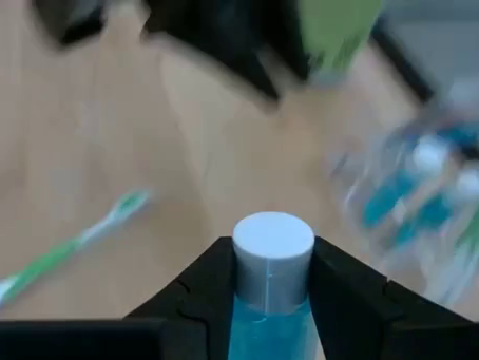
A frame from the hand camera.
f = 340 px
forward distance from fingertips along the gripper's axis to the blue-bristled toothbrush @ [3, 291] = 102 mm.
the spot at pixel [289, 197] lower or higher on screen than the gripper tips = Higher.
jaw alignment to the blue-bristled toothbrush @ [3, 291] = Left 174 mm, then down 93 mm.
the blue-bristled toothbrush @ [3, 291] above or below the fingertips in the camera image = Below.
